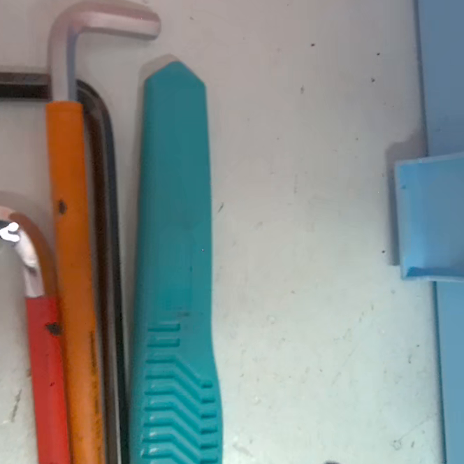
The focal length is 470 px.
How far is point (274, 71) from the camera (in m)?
0.19
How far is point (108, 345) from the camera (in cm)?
16.3
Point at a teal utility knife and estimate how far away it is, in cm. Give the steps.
Position in the image: (175, 376)
Edges: (134, 300), (210, 298)
Apparent size = √((210 - 134)² + (300 - 298)²) = 76 px
True size ≈ 2.8 cm
Depth = focal length · true size / apparent size = 470 · 2.8 / 76 = 17.3 cm
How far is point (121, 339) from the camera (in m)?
0.17
